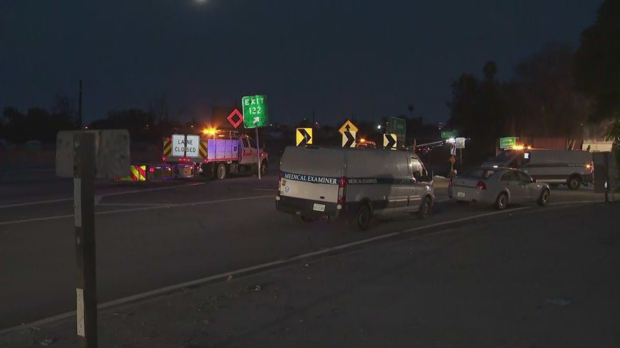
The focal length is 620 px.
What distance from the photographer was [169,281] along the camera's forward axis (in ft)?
31.3

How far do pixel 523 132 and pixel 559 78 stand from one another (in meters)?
8.44

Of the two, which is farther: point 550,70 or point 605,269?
point 550,70

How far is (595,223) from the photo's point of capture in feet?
48.0

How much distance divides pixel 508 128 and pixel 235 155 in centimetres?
3551

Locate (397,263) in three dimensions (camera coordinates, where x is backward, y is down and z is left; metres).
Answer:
(-9.90, 1.43, -1.40)

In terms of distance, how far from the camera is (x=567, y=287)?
8.27m

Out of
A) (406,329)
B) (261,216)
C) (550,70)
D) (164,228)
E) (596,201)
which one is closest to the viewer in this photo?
(406,329)

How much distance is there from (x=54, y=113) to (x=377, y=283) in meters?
77.8

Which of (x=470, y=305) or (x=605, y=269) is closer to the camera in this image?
(x=470, y=305)

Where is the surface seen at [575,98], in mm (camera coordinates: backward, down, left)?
(-49844, -6090, -21248)

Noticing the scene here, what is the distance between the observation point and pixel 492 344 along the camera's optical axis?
19.8 feet

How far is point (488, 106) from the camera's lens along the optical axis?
64062 millimetres

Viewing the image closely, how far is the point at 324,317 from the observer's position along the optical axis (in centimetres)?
692

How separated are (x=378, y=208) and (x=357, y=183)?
1201mm

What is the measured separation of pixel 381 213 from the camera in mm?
15836

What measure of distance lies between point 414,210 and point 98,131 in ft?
42.9

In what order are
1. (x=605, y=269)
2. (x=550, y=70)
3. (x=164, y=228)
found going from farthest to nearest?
1. (x=550, y=70)
2. (x=164, y=228)
3. (x=605, y=269)

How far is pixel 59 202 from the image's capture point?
19594 mm

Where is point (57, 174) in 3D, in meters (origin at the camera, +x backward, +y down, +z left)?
(-5.18, 0.00, 2.10)

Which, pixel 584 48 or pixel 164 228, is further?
pixel 584 48

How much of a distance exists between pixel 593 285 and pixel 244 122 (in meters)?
26.7

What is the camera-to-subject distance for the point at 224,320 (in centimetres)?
682
